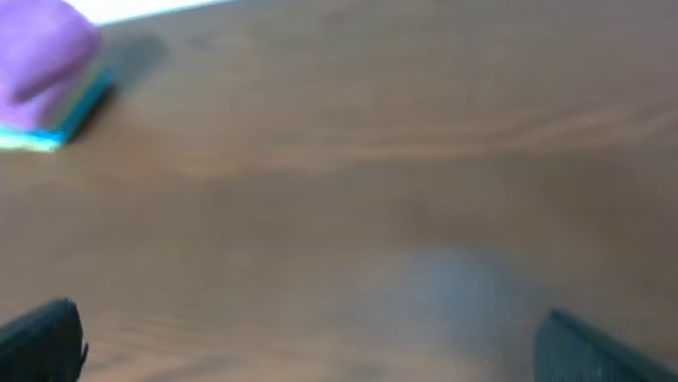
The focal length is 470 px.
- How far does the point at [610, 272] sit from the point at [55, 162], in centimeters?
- 56.5 cm
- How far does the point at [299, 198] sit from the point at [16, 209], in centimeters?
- 33.6 cm
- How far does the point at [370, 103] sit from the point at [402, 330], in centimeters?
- 23.4 cm
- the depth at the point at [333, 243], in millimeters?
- 384 mm
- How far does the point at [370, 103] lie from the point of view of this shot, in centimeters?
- 47.4 cm
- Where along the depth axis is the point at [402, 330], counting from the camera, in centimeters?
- 33.0 cm
